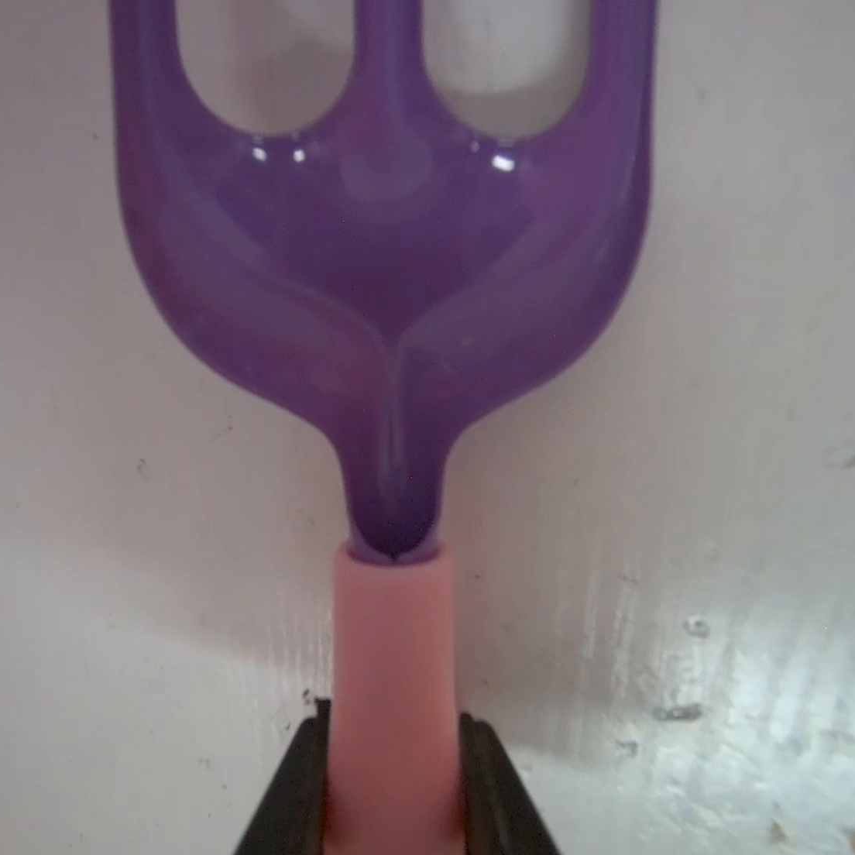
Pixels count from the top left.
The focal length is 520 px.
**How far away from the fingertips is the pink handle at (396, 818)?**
2.0 centimeters in a straight line.

